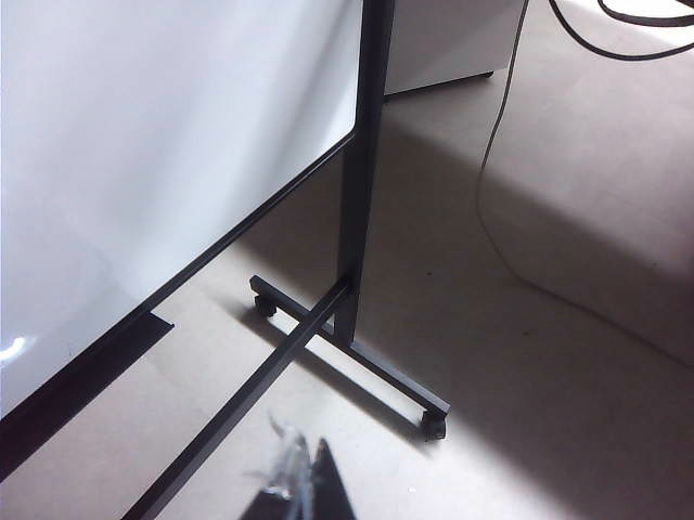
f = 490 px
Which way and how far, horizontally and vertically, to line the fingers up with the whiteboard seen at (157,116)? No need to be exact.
127mm to the left, 4mm up

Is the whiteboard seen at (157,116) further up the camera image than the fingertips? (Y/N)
Y

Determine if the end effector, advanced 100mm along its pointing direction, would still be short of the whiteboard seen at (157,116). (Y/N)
Y

